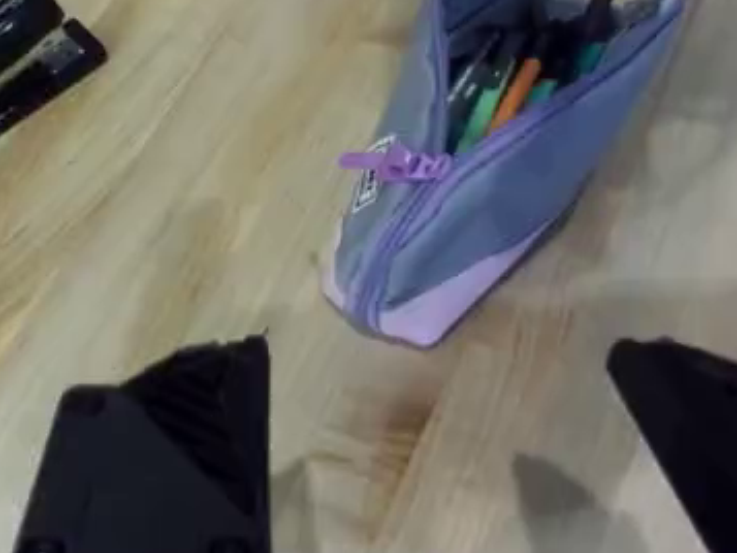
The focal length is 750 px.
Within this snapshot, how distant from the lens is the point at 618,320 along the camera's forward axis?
1.309 feet

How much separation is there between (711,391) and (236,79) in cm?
37.6

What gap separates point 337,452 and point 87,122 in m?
0.271

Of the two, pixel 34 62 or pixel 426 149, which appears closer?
pixel 426 149

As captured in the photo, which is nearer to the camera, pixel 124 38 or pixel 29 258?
pixel 29 258

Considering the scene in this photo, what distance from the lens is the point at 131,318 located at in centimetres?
40.9

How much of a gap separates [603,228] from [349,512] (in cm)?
20.3

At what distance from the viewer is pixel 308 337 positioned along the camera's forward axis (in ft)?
1.314

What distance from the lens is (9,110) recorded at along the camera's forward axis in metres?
0.469

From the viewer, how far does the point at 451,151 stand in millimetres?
401

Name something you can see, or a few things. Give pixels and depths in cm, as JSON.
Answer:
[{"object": "bag", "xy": [525, 151], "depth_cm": 34.2}]

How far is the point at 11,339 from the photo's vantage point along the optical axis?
0.406 metres

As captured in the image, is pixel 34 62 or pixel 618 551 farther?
pixel 34 62

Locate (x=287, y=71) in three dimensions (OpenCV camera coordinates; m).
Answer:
(-0.052, -0.132, 0.484)

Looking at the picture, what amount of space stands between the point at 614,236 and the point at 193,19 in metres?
0.307

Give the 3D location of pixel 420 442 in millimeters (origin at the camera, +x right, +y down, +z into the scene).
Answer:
(25, 82, 374)

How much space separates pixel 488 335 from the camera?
1.305 ft

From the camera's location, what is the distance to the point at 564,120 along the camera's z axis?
1.136ft
